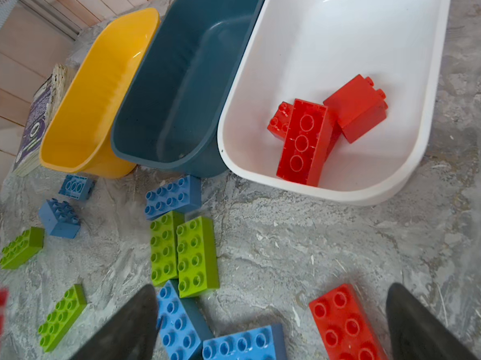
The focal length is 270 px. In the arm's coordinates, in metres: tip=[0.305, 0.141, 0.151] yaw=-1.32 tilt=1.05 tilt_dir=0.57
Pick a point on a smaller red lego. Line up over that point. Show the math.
Smaller red lego: at (355, 352)
Going straight down, the gripper lands at: (348, 300)
Offset right in the picture: about 0.000 m
Offset up in the picture: about -0.027 m
Picture right, in the arm's axes = (cos(yaw), sin(yaw)) = (cos(-1.32), sin(-1.32)) = (0.248, -0.969)
Picture up, in the arm's axes = (-sin(yaw), cos(yaw)) = (0.969, 0.248)
Move = offset right * picture right + offset up * picture up = 0.000 * (0.248, -0.969) + (-0.027) * (0.969, 0.248) = (-0.026, -0.007) m
Goal = tip + move = (0.305, 0.141) + (-0.026, -0.007) = (0.279, 0.134) m
Distance to move = sqrt((-0.026)^2 + (-0.007)^2) = 0.027 m
Lined up already (within 0.02 m)? 0.027 >= 0.02, so no
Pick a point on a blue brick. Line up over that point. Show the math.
Blue brick: at (244, 357)
Going straight down, the gripper lands at: (348, 300)
Offset right in the picture: about -0.082 m
Offset up in the picture: about -0.035 m
Picture right, in the arm's axes = (cos(yaw), sin(yaw)) = (cos(-1.32), sin(-1.32)) = (0.248, -0.969)
Picture up, in the arm's axes = (-sin(yaw), cos(yaw)) = (0.969, 0.248)
Move = offset right * picture right + offset up * picture up = -0.082 * (0.248, -0.969) + (-0.035) * (0.969, 0.248) = (-0.054, 0.071) m
Goal = tip + move = (0.305, 0.141) + (-0.054, 0.071) = (0.251, 0.212) m
Distance to move = sqrt((-0.054)^2 + 0.071^2) = 0.089 m
Lined up already (within 0.02 m)? 0.089 >= 0.02, so no
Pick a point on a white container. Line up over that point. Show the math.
White container: at (355, 8)
Going straight down, the gripper lands at: (348, 300)
Offset right in the picture: about 0.044 m
Offset up in the picture: about 0.266 m
Picture right, in the arm's axes = (cos(yaw), sin(yaw)) = (cos(-1.32), sin(-1.32)) = (0.248, -0.969)
Picture up, in the arm's axes = (-sin(yaw), cos(yaw)) = (0.969, 0.248)
Move = offset right * picture right + offset up * picture up = 0.044 * (0.248, -0.969) + 0.266 * (0.969, 0.248) = (0.269, 0.023) m
Goal = tip + move = (0.305, 0.141) + (0.269, 0.023) = (0.574, 0.164) m
Distance to move = sqrt(0.269^2 + 0.023^2) = 0.270 m
Lined up already (within 0.02 m)? 0.270 >= 0.02, so no
